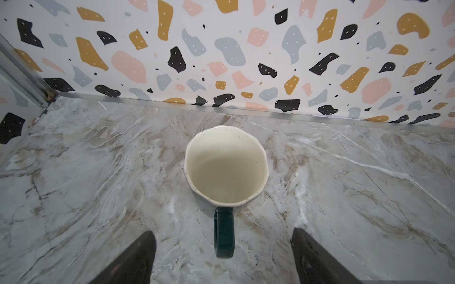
Question: Give your best guess for how wide the teal handle @ x=223, y=220 is.
Answer: 17 mm

